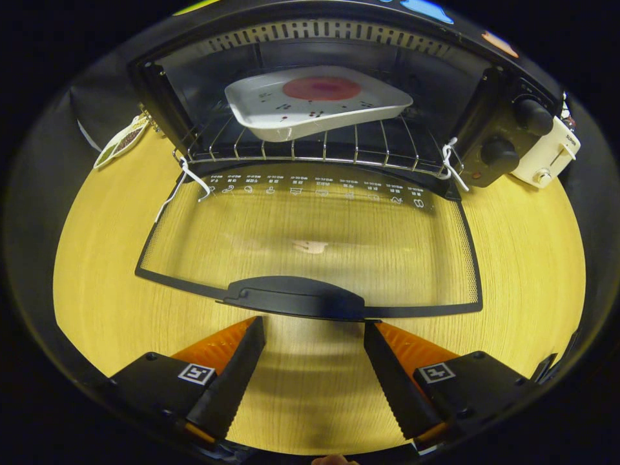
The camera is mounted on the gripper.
Tell me the distance between the spot at (367, 340) and the spot at (225, 215). Measure in mm. Just the number.
Answer: 160
Tell me the distance between the spot at (397, 205) and the spot at (152, 287). Measure in mm. Just the number.
Answer: 240
Tell me the distance between the spot at (341, 83) and the spot at (157, 303). Measure in mm. Just the number.
Answer: 316
How far does the spot at (225, 284) lie from the point of view of this shot in mm? Just the number.
Answer: 140
Compare the depth of the spot at (367, 340) and the spot at (225, 215). Which is farther?
Answer: spot at (225, 215)
For this image, determine the depth of the spot at (152, 287). Measure in mm. Just the number.
Answer: 141
From this vantage point, how far off is the spot at (341, 83) in mm? Just the number.
Answer: 171
